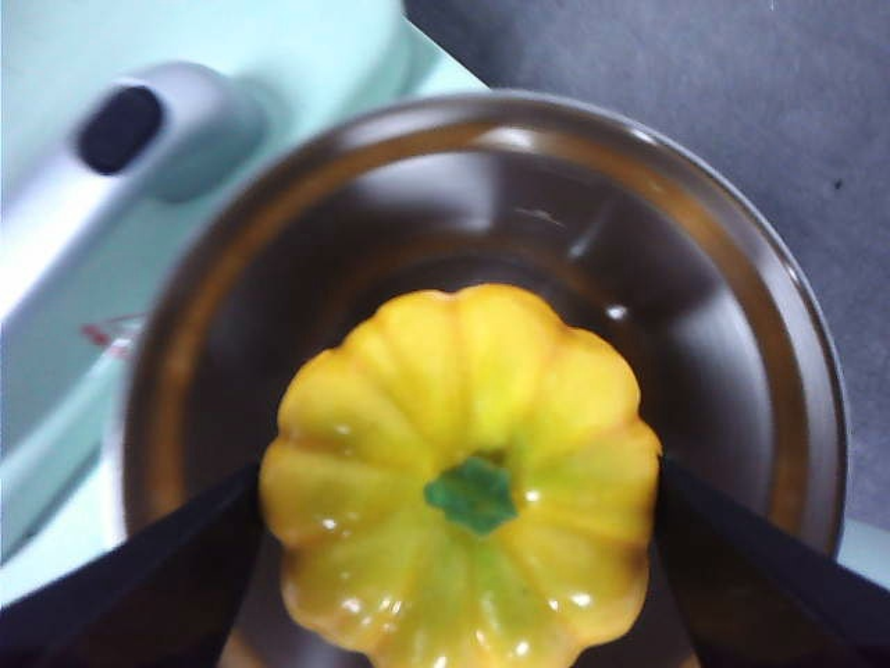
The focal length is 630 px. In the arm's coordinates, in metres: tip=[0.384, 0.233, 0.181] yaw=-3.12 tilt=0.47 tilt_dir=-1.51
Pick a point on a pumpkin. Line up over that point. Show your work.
Pumpkin: at (465, 469)
Going straight down, the gripper lands at: (461, 482)
Gap right in the picture ≈ 0.001 m
Gap up in the picture ≈ 0.006 m
Picture right, in the arm's axes = (cos(yaw), sin(yaw)) = (cos(-3.12), sin(-3.12)) = (-1.000, -0.022)
Picture up, in the arm's axes = (-sin(yaw), cos(yaw)) = (0.022, -1.000)
Move = gap right × picture right + gap up × picture up = 0.001 × (-1.000, -0.022) + 0.006 × (0.022, -1.000) = (-0.001, -0.006) m
Target = tip + move = (0.384, 0.233) + (-0.001, -0.006) = (0.383, 0.227) m
Distance to move = √((-0.001)² + (-0.006)²) = 0.006 m
Lined up already (within 0.02 m)? 0.006 < 0.02, so yes
